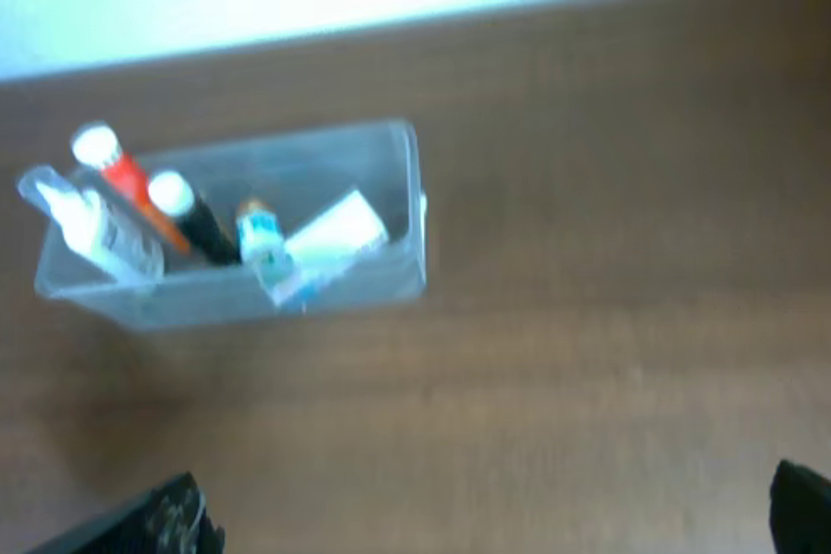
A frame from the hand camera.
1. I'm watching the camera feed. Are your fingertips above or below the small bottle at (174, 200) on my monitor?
below
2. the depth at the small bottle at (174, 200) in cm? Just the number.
45.4
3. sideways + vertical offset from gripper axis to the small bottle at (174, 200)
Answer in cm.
24.4 left; 4.0 down
